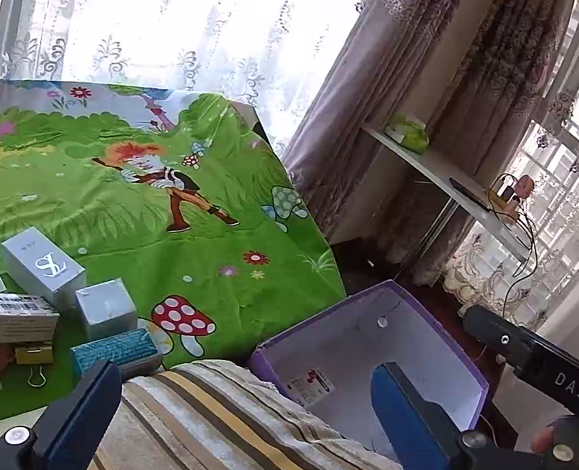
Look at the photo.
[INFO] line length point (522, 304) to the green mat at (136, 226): 174.5 centimeters.
